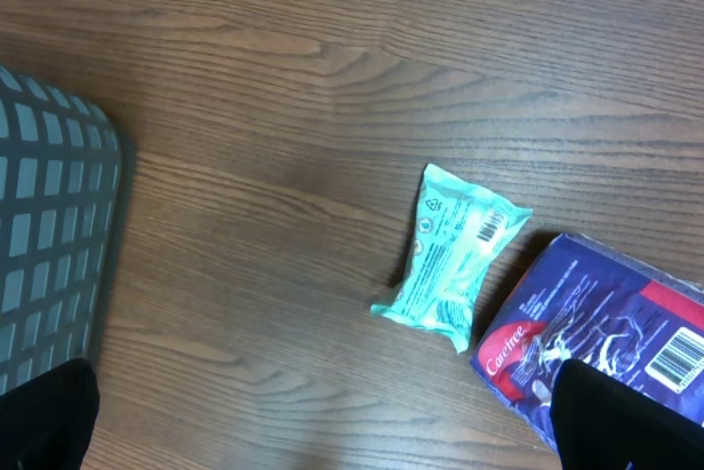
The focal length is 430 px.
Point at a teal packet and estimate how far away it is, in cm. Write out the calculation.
Pixel: (455, 257)
Opposite edges: (415, 328), (480, 186)
Apparent span = sqrt((480 - 415)**2 + (328 - 186)**2) = 156 px
Physical span ~ 12.2 cm
Depth = focal length * physical span / apparent span = 430 * 12.2 / 156 = 33.6 cm
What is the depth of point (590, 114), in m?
0.324
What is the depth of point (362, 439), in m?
0.389
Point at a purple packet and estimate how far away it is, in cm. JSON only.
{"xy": [615, 343], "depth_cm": 24.8}
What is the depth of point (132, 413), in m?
0.433
